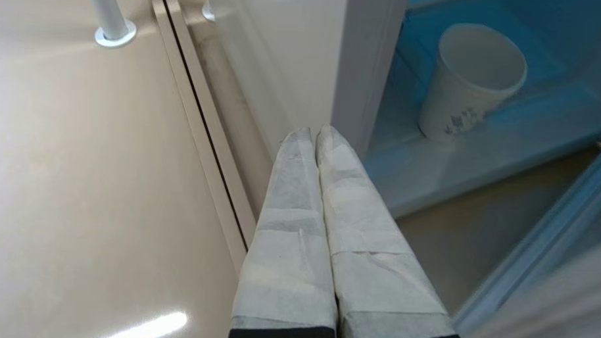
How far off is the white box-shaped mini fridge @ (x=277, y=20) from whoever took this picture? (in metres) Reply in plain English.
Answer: It's roughly 0.260 m from the lens.
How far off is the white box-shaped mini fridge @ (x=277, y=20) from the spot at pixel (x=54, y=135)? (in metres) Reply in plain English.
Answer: About 0.374 m.
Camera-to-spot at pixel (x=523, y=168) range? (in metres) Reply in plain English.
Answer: About 0.450 m from the camera.
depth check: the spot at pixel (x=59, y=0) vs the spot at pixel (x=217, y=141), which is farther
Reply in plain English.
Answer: Probably the spot at pixel (x=59, y=0).
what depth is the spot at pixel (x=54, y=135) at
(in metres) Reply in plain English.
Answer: 0.499 m.
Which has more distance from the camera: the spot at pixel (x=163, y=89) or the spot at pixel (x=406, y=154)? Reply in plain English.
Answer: The spot at pixel (x=163, y=89) is more distant.
